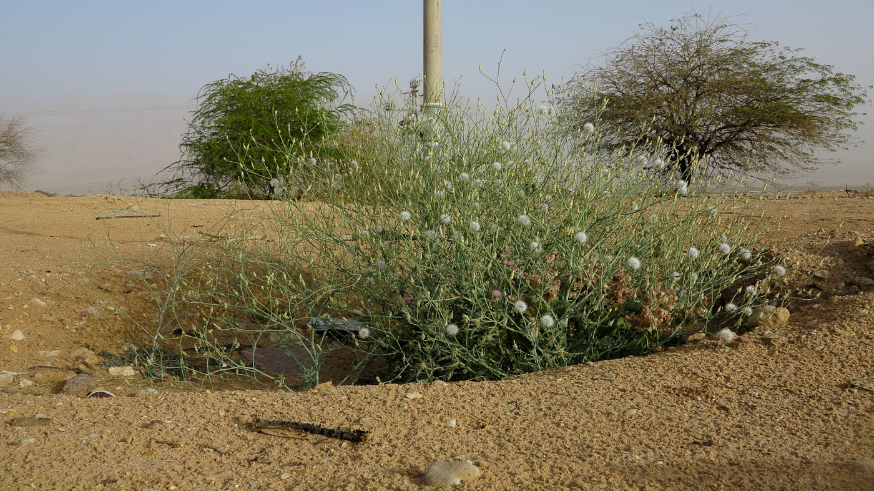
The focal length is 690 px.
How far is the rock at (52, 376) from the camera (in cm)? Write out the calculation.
Endpoints: (33, 374), (76, 374)
Actual size ≈ 22.4 cm
Size in the image = 76 - 33 = 43 px
Distance = focal length * actual size / size in the image = 690 * 22.4 / 43 = 359.4 cm
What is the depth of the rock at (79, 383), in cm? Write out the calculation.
Endpoints: (63, 386), (96, 386)
Actual size ≈ 16.1 cm
Size in the image = 96 - 63 = 33 px
Distance = focal length * actual size / size in the image = 690 * 16.1 / 33 = 336.6 cm
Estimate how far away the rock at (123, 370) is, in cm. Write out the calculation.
Endpoints: (107, 371), (135, 371)
Actual size ≈ 15.0 cm
Size in the image = 135 - 107 = 28 px
Distance = focal length * actual size / size in the image = 690 * 15.0 / 28 = 369.6 cm
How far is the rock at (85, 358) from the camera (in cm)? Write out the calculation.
Endpoints: (71, 350), (97, 363)
Actual size ≈ 16.0 cm
Size in the image = sqrt((97 - 71)^2 + (363 - 350)^2) = 29 px
Distance = focal length * actual size / size in the image = 690 * 16.0 / 29 = 380.7 cm
